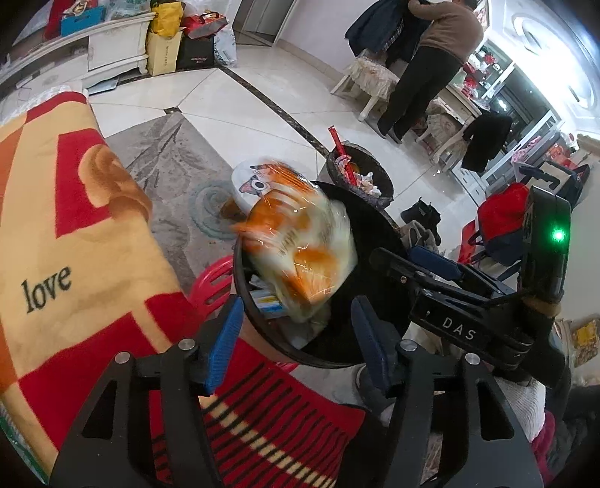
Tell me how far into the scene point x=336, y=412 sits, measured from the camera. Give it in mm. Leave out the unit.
137
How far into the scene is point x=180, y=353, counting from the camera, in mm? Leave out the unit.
68
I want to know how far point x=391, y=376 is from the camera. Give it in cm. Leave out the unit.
6.4
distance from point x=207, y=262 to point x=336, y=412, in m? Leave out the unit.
0.574
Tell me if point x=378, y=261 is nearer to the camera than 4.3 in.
No
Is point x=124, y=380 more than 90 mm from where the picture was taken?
No
